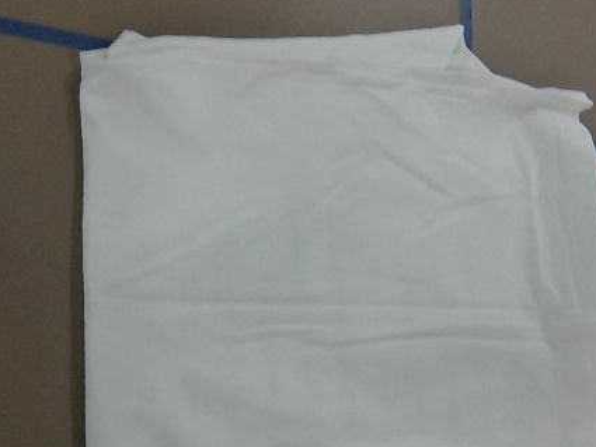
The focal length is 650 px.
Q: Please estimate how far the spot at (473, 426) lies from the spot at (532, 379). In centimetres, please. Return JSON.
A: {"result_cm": 5.2}
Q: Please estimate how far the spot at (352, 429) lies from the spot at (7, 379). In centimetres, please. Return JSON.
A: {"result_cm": 18.2}
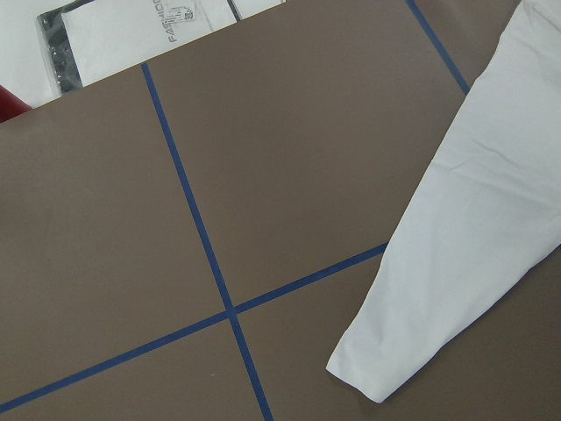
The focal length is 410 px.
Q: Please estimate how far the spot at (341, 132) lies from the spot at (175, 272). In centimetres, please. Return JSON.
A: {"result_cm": 28.9}
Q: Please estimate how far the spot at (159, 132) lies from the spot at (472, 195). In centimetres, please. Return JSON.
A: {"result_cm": 43.3}
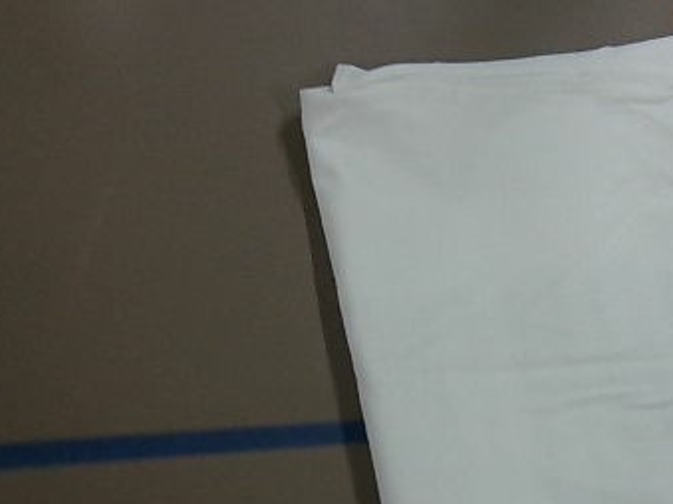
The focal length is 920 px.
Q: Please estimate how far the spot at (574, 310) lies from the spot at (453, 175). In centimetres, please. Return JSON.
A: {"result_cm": 8.6}
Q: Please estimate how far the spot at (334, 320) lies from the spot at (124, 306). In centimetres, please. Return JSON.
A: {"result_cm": 8.6}
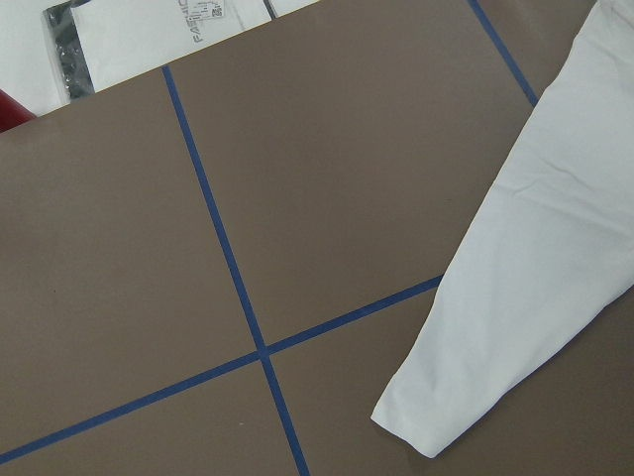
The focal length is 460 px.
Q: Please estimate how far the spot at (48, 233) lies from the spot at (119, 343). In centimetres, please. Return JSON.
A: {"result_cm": 17.2}
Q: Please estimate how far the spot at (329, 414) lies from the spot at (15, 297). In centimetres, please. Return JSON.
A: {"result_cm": 39.9}
